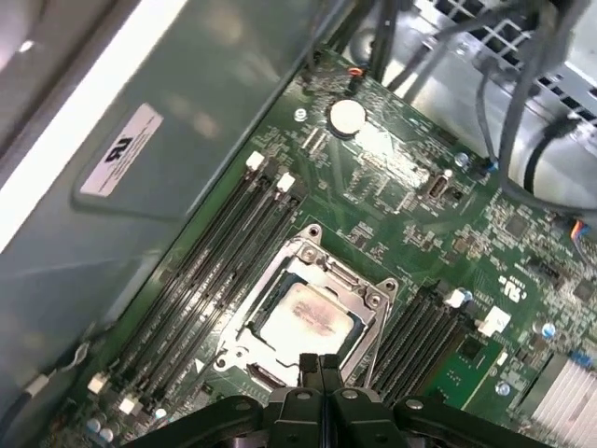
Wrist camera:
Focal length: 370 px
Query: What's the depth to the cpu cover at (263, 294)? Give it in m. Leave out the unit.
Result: 0.214
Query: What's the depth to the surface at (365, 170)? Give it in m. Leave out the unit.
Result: 0.221
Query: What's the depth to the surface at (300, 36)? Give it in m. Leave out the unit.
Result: 0.190
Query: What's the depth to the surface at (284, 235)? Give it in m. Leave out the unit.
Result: 0.217
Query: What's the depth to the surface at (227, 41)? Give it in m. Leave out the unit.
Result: 0.118
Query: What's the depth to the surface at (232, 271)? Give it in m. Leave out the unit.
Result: 0.215
